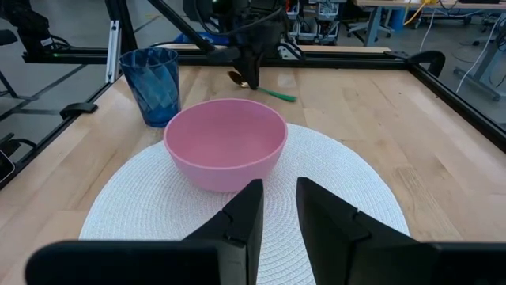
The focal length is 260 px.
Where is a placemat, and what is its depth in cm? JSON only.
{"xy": [150, 207], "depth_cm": 30.5}
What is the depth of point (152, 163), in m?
0.365
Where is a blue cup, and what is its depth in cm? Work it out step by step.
Pixel: (159, 107)
Opposite edges: (148, 48), (152, 126)
Apparent size = sqrt((152 - 148)**2 + (126 - 48)**2) = 78 px
Actual size ~ 13.1 cm
Distance = focal length * actual size / apparent size = 260 * 13.1 / 78 = 43.7 cm
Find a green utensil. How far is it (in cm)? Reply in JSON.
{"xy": [234, 75], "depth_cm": 57.9}
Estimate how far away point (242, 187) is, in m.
0.297
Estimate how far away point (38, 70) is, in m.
2.701
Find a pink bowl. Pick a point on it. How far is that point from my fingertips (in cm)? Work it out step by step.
Where the fingertips would meet: at (278, 187), depth ~ 10.9 cm
Pink bowl: at (225, 134), depth ~ 38.7 cm
Forward = object depth - fingertip depth = 38.7 - 10.9 = 27.8 cm
Right of the fingertips ~ -5.3 cm
Down from the fingertips ~ -3.2 cm
Total distance = sqrt(forward**2 + right**2 + down**2) = sqrt(27.8**2 + (-5.3)**2 + (-3.2)**2) = 28.5 cm
